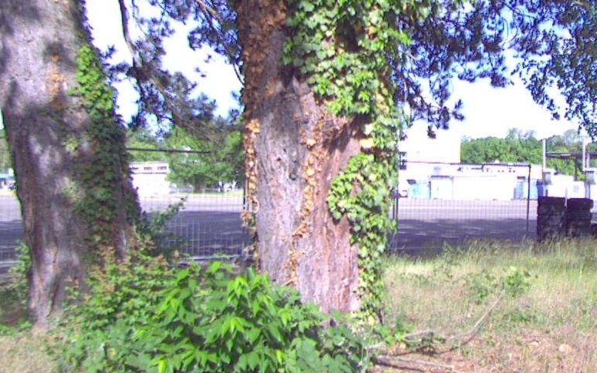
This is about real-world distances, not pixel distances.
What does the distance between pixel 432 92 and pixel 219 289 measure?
8282 millimetres

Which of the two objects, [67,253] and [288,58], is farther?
[67,253]

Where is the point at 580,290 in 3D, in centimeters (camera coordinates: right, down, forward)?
(303, 107, 791)

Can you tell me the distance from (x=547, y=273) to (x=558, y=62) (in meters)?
4.71

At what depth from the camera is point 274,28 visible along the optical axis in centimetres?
477

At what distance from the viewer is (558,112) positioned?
12807 mm

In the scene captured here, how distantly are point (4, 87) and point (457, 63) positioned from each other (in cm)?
757

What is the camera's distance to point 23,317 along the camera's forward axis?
18.7ft

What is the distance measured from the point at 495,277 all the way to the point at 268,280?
5588mm

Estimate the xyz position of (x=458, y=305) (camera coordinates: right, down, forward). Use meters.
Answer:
(1.54, 1.10, 7.20)

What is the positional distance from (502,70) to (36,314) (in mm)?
8168

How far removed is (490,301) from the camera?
24.9 ft

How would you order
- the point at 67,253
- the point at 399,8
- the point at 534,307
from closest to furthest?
the point at 399,8 < the point at 67,253 < the point at 534,307

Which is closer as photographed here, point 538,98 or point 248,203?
point 248,203

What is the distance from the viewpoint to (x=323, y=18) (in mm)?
4511

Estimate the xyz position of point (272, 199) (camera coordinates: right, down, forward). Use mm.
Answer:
(-143, 78, 4644)

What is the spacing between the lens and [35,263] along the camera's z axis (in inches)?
235

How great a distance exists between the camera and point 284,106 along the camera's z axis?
4.59m

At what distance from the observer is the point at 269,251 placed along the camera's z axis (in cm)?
470

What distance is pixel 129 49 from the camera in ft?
35.5

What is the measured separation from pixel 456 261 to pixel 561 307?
342 cm

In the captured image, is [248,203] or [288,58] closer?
[288,58]

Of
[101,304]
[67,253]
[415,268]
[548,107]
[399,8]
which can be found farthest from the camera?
[548,107]
